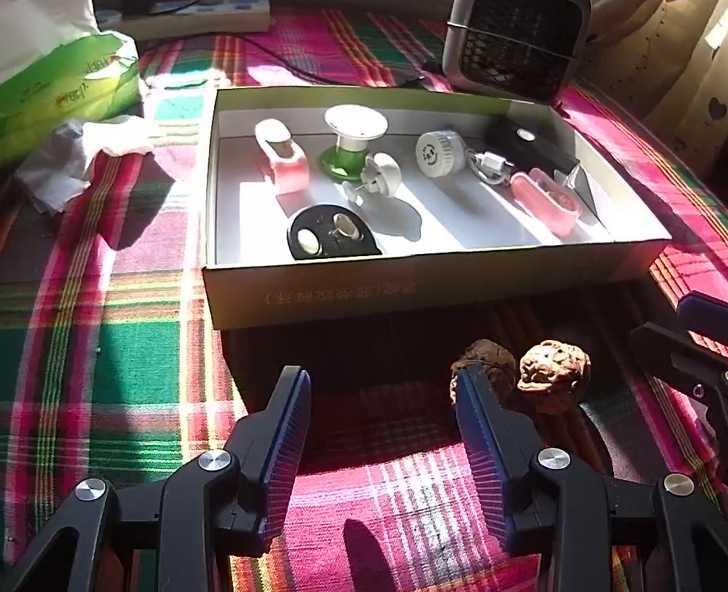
Q1. What's the z-distance of the pink holder near [283, 159] from the camera?
A1. 8.2 inches

Q2. Which of the shallow green-edged box near [431, 284] and the green-based stand near [353, 134] is the camera farther from?
A2. The green-based stand

Q3. Say the depth of the pink clip near [546, 201].
A3. 9.2 inches

Q4. Which is nearest the camera out of the power strip near [187, 15] and the green tissue pack near [46, 85]?
A4. The green tissue pack

Q5. distance camera the black oval case near [332, 233]
A5. 7.0 inches

Q6. The point at [433, 389] vs the small heater near [514, 28]: is the first one nearer the camera?
A6. Yes

